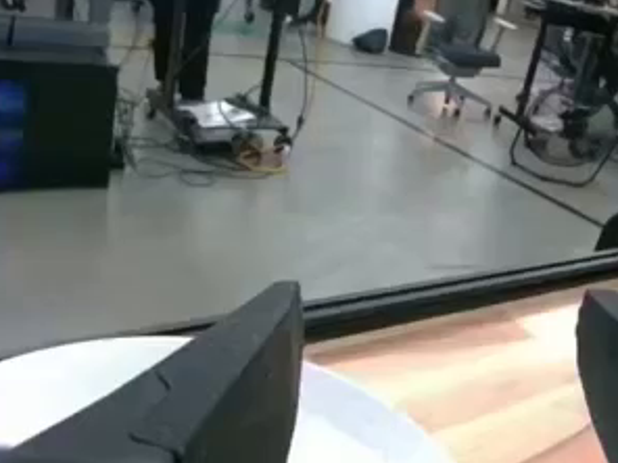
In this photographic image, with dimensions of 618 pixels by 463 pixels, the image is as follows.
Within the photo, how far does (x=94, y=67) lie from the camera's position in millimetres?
2815

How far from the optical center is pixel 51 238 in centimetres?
260.1

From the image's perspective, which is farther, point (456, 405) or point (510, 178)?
point (510, 178)

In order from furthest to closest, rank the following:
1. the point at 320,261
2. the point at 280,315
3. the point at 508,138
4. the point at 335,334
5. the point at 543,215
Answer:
the point at 508,138
the point at 543,215
the point at 320,261
the point at 335,334
the point at 280,315

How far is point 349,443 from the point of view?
0.350 m

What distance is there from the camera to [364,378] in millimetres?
397

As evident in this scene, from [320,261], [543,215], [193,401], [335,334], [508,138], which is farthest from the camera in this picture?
[508,138]

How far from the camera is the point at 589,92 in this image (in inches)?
162.23

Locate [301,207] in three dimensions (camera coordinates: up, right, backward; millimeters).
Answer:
(112, -24, -3084)

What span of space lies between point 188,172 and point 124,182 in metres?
0.347

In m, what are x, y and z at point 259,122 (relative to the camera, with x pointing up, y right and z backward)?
(0.612, -0.262, -3.779)

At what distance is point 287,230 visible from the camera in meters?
2.863

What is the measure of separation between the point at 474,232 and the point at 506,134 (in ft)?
5.752

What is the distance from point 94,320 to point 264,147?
70.83 inches

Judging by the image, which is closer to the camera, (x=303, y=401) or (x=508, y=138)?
(x=303, y=401)

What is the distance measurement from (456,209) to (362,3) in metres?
2.621

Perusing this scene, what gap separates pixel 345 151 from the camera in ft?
12.656

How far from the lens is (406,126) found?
14.533 feet

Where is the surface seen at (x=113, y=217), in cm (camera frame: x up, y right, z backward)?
(5.9, -77.5, -281.5)

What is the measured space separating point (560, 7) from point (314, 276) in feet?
7.065

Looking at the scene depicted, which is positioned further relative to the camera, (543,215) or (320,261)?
(543,215)

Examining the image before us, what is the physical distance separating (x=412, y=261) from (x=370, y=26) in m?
3.136

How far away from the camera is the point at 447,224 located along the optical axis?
119.96 inches
